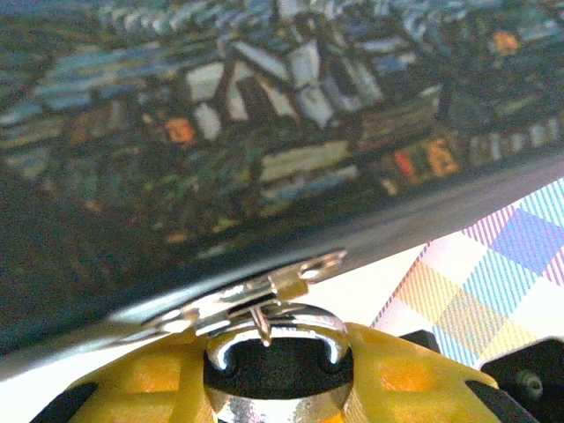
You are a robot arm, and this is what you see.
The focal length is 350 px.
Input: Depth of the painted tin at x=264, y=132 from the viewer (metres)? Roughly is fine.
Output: Around 0.06 m
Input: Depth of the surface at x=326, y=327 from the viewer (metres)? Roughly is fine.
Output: Around 0.07 m
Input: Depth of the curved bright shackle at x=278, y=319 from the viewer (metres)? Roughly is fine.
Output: Around 0.07 m
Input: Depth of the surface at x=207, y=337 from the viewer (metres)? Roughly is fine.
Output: Around 0.08 m
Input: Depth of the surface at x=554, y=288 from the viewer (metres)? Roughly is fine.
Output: Around 0.56 m
